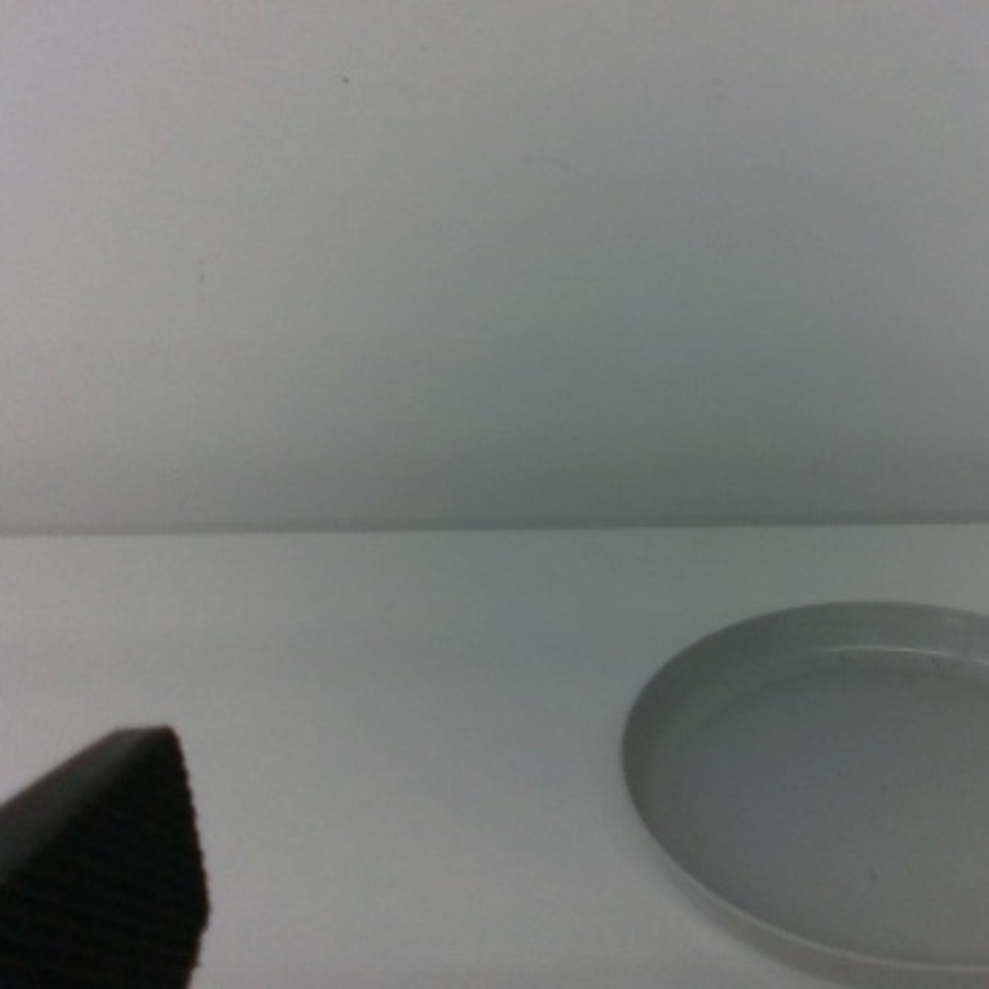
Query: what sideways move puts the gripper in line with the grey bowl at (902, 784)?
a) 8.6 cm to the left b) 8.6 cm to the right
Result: b
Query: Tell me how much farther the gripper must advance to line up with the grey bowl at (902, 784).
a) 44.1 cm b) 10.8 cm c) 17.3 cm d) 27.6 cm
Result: d
